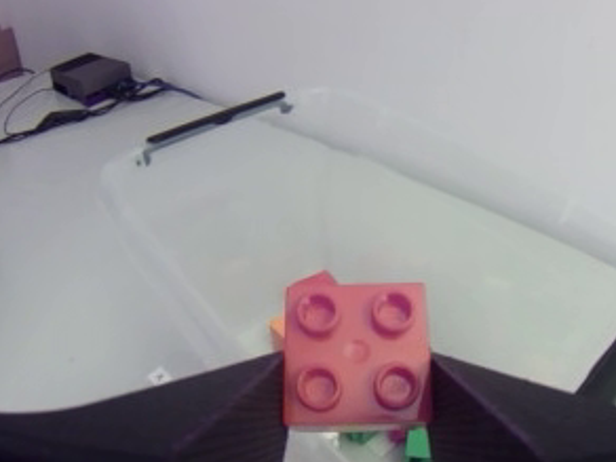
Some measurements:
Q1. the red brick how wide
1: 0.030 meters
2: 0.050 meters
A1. 1

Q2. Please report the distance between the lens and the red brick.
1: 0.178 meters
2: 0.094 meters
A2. 2

